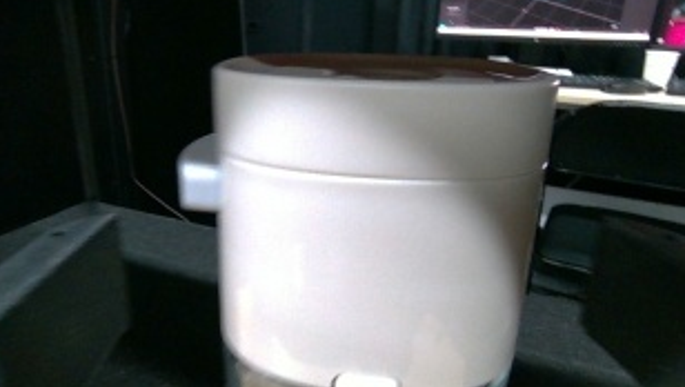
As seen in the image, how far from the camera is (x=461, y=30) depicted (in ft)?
5.814

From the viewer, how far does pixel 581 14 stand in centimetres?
161.4

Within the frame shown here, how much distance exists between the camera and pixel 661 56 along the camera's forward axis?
1471 millimetres

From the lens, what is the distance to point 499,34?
1708mm

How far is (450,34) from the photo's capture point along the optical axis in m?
1.774

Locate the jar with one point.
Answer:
(385, 230)
